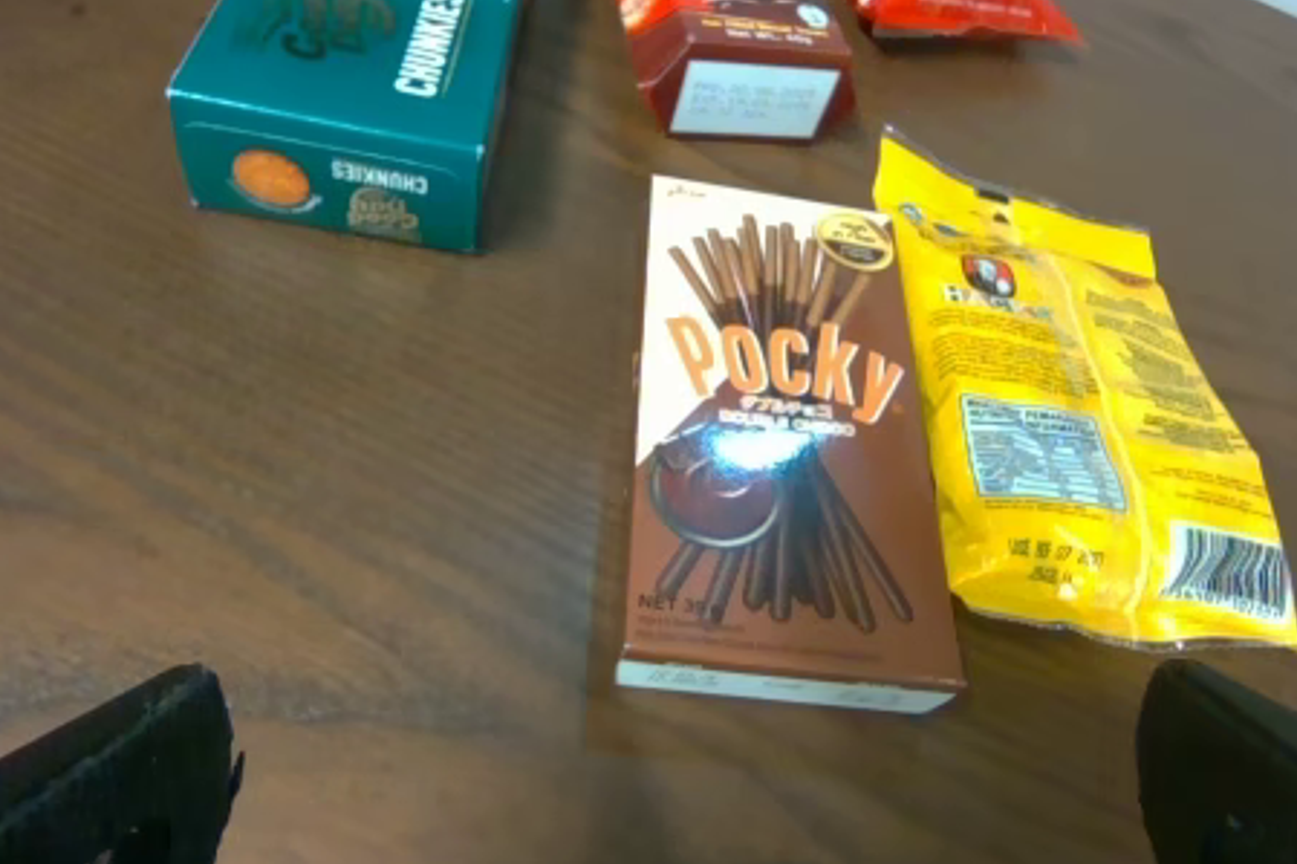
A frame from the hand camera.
At what distance from the camera does the teal box seen at 336,96 appear, in centimetres? Return JSON.
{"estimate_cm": 24.0}

Quick one: is the brown box seen at 784,547 under 20 centimeters wide? Return JSON.
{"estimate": true}

